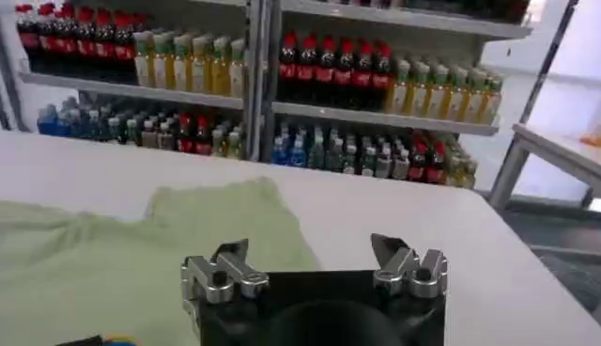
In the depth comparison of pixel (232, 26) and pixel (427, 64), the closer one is pixel (427, 64).
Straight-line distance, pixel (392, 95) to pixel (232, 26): 76.2 centimetres.
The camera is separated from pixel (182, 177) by 46.6 centimetres.
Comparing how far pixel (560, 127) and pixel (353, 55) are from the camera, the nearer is pixel (353, 55).
